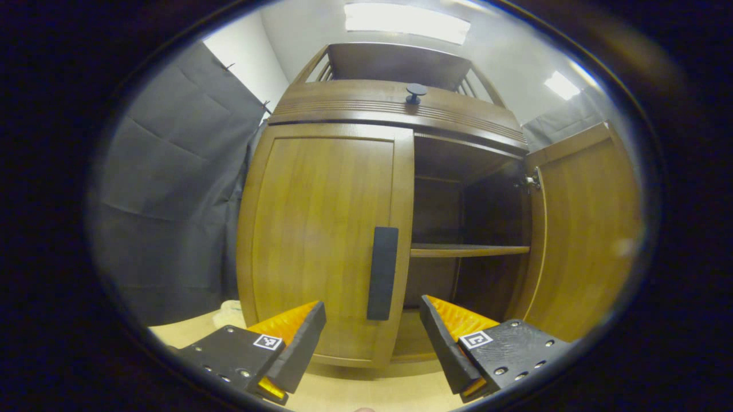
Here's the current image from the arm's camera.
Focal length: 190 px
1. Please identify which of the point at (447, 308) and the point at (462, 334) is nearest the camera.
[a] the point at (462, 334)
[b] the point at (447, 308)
a
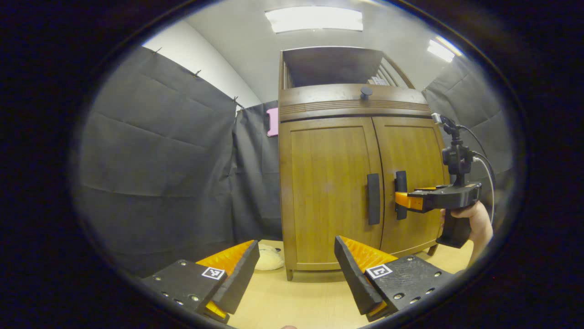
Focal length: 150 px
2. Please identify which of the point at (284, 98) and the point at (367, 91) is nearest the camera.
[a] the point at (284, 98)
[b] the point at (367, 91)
b
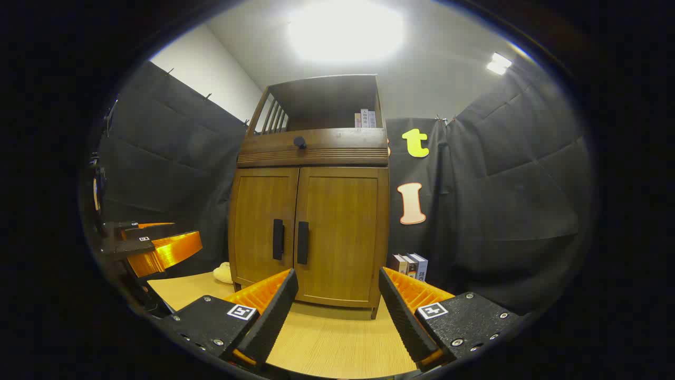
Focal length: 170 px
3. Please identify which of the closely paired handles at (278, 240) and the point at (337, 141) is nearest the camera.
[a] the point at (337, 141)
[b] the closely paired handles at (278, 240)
b
